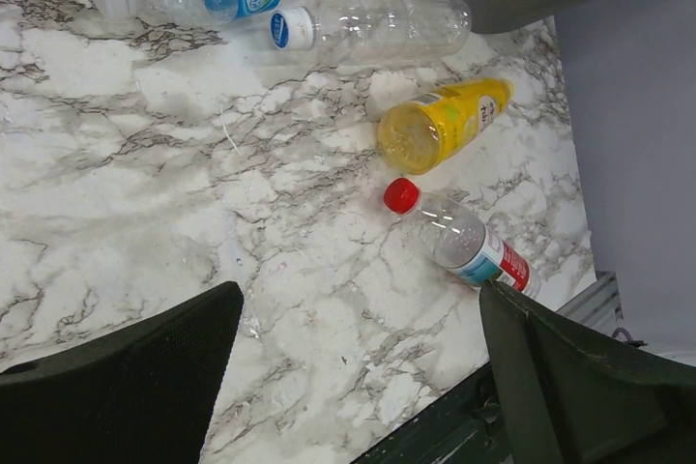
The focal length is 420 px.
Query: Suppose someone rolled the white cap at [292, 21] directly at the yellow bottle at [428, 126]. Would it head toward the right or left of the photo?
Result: right
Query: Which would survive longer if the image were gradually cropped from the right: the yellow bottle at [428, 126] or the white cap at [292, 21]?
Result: the white cap
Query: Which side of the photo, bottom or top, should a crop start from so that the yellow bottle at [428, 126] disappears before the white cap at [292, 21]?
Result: bottom
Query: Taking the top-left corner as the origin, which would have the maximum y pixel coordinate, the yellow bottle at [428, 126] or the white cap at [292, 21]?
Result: the yellow bottle
